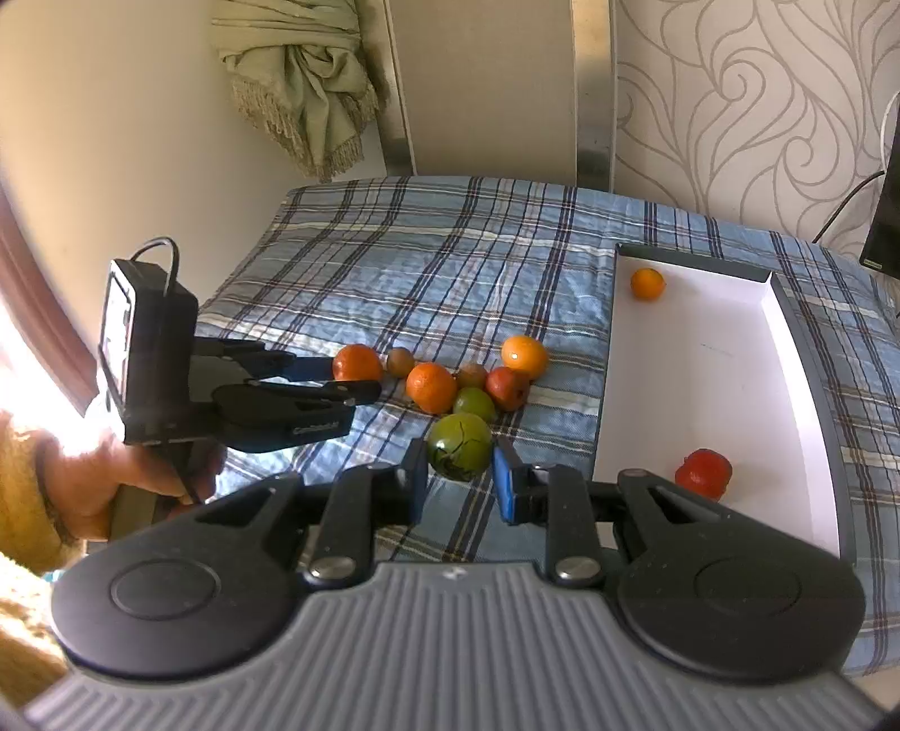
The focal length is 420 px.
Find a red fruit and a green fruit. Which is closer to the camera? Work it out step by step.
Red fruit: at (703, 473), depth: about 20.5 cm
Green fruit: at (459, 453), depth: about 13.8 cm
Comparison: 13.8 < 20.5
Closer: green fruit
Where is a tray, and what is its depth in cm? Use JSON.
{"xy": [805, 360], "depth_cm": 25.2}
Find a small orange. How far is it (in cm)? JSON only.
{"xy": [648, 283], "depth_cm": 36.0}
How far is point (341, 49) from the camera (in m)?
0.51
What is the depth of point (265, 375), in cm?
28.5
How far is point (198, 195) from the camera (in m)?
0.52
